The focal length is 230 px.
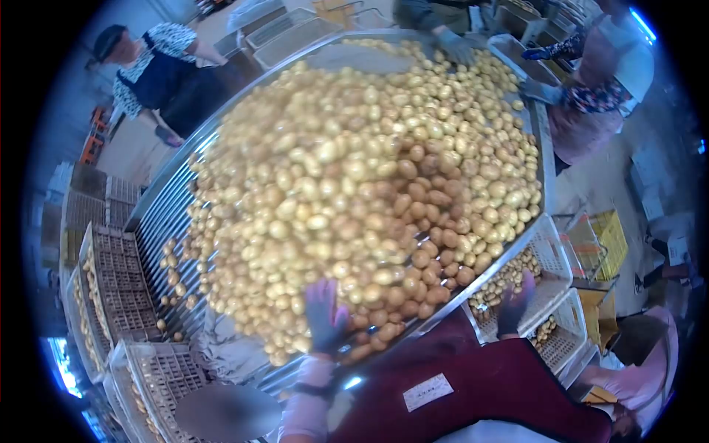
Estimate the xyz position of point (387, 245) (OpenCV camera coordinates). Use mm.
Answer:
(43, 38, 467)

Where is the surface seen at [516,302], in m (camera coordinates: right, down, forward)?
(0.338, 0.170, 0.412)

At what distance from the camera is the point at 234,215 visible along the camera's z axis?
0.511 meters

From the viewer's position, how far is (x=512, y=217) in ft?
1.613

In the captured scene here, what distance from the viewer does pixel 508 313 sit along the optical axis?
41.5 centimetres

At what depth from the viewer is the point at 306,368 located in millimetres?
395

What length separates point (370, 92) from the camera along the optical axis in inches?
21.54

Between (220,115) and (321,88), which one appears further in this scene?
(220,115)

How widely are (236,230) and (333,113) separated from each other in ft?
1.281

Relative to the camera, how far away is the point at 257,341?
1.584ft

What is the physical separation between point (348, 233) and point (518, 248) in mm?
418

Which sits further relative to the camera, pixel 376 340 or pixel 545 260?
pixel 545 260

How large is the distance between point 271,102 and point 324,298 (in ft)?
1.696

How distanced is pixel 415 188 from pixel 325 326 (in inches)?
14.51

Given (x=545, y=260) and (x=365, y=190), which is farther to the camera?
(x=545, y=260)

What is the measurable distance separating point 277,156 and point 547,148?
0.757m

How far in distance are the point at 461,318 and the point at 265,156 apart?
61.5 centimetres

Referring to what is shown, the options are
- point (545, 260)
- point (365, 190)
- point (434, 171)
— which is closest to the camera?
point (365, 190)

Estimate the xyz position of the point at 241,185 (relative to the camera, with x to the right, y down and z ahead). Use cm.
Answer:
(-31.9, -10.6, 50.6)

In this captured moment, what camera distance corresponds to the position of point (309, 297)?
48.6cm

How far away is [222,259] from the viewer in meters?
0.527

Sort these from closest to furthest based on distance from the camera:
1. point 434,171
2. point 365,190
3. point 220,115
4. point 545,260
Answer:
point 365,190, point 434,171, point 220,115, point 545,260

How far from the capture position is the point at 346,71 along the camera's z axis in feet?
1.921
